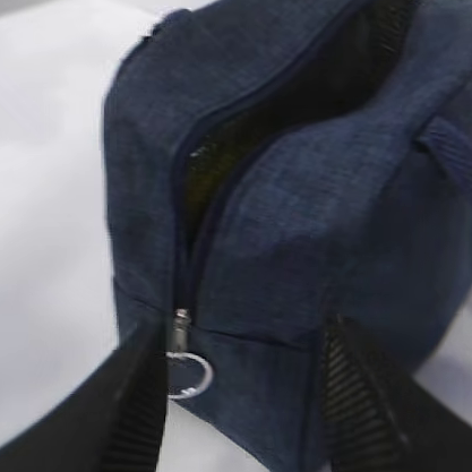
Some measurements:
Prompt: the move, not forward, that aims the claw at the lunch bag located at 336,213?
Response: right 33 millimetres, up 4 millimetres

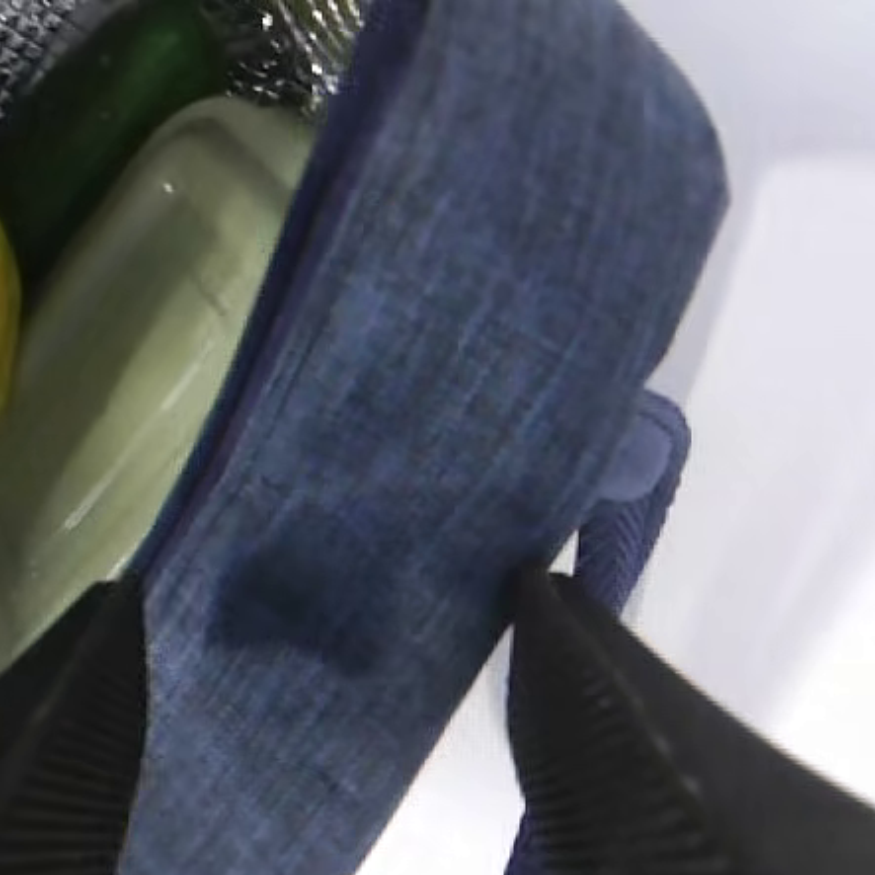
Prompt: the move, not forward, that aims the claw at the dark cucumber located at 101,109?
Response: left 53 millimetres, up 47 millimetres

